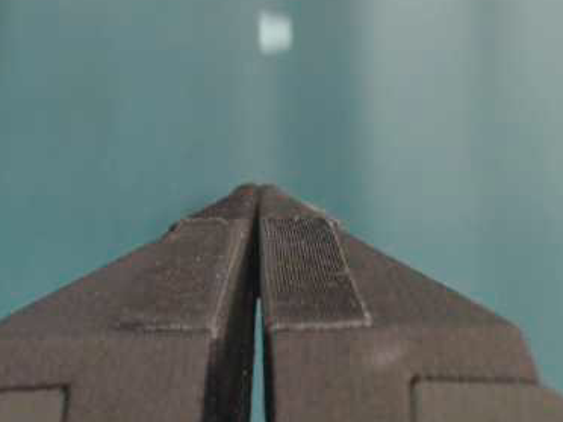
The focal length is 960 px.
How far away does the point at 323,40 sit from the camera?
35.5 cm

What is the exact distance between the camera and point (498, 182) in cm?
34.2

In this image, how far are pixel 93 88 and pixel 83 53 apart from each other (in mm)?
14

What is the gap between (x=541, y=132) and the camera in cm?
34.6

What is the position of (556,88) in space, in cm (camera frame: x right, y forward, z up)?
(10.0, 35.0, 4.5)

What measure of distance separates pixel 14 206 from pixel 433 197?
0.15 metres

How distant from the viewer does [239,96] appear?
35.1 centimetres

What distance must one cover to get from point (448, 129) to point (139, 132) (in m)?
0.11

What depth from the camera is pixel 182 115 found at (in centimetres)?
34.8

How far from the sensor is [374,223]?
0.34 m

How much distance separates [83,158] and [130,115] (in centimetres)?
2.3

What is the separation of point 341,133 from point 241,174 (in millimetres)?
39

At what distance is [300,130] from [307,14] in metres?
0.05

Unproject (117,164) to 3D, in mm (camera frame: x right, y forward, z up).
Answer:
(-59, 343, 17)

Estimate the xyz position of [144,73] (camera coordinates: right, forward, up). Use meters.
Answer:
(-0.050, 0.352, 0.051)

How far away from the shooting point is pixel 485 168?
1.128 ft

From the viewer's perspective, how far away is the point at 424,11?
35.8cm

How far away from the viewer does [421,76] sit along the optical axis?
35.3 cm
